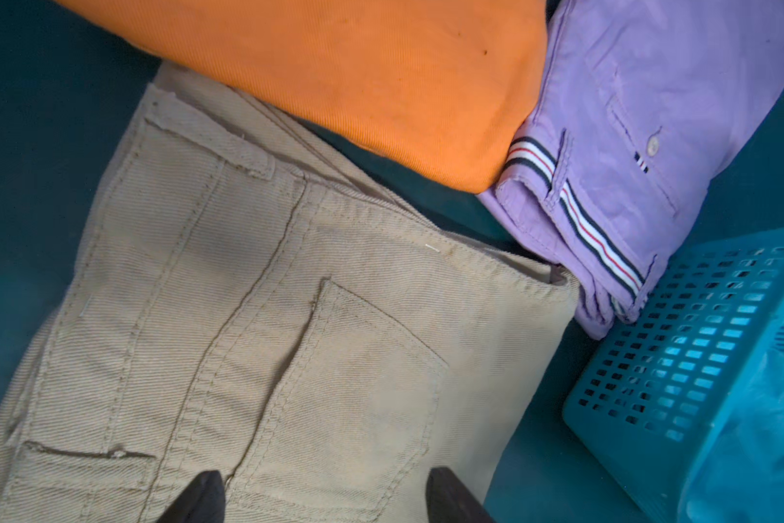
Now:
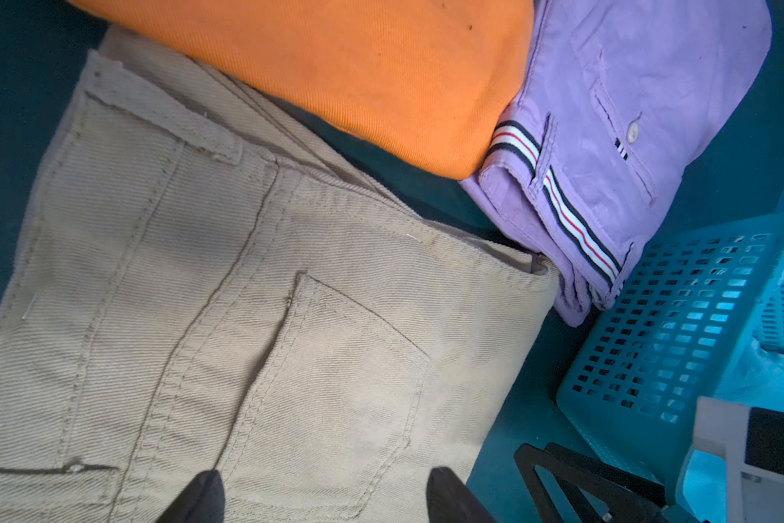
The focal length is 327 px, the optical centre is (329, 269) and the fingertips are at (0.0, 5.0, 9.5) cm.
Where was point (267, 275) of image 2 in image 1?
[294, 280]
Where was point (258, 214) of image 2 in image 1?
[287, 224]
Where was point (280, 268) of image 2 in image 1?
[306, 274]
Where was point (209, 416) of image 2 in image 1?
[238, 412]
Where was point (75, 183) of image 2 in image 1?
[132, 196]
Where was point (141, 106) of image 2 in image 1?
[190, 130]
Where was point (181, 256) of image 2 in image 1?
[218, 261]
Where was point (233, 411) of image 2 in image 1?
[259, 408]
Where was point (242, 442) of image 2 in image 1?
[267, 438]
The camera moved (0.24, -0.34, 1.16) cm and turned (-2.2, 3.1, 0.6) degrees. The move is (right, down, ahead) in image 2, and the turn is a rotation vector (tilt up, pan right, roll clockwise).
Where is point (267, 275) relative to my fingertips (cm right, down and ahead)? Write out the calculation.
Same point in image 1: (294, 280)
Lens distortion: small
Without the rotation = (294, 280) rotated by (2.2, -3.1, -0.6) degrees = (276, 268)
Shift in x = 276 − 267 = 9 px, too small to triangulate
Estimated depth ≈ 15.7 cm
Right of the camera = (x − centre x) × depth / focal length = (267 − 329) × 15.7 / 327 = -3.0 cm
Down from the camera = (y − centre y) × depth / focal length = (275 − 269) × 15.7 / 327 = 0.3 cm
From the fingertips = (right, down, depth) − fingertips = (-3.0, 0.3, 15.7) − (0.0, 5.0, 9.5) = (-3.0, -4.7, 6.2) cm
Between the fingers? no
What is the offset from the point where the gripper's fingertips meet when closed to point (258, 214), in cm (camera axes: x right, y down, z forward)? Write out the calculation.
Same point in image 1: (287, 224)
Lens distortion: small
Without the rotation = (287, 224) rotated by (2.2, -3.1, -0.6) degrees = (268, 211)
Shift in x = 268 − 258 = 10 px
Pixels from centre = 268 − 329 = -61 px
Depth = (focal length × move right − pixels from centre × move ahead) / shift = (327 × 0.24 − (-61) × 1.16) / 10 = (78.48 − (-70.76)) / 10 = 149.24 / 10 = 14.9 cm
Right of the camera = (x − centre x) × depth / focal length = (258 − 329) × 14.9 / 327 = -3.2 cm
Down from the camera = (y − centre y) × depth / focal length = (214 − 269) × 14.9 / 327 = -2.5 cm
From the fingertips = (right, down, depth) − fingertips = (-3.2, -2.5, 14.9) − (0.0, 5.0, 9.5) = (-3.2, -7.5, 5.4) cm
Between the fingers? no
